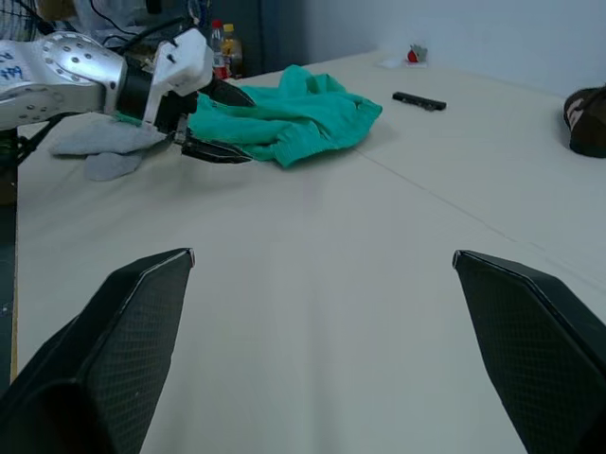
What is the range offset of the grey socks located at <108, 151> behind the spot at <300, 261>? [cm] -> ~17.4 centimeters
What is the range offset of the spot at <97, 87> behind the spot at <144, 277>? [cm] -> ~25.4 centimeters
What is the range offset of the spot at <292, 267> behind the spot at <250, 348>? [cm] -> ~5.8 centimeters
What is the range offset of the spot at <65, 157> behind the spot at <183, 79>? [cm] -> ~18.8 centimeters
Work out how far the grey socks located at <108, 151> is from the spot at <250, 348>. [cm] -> ~36.8 centimeters
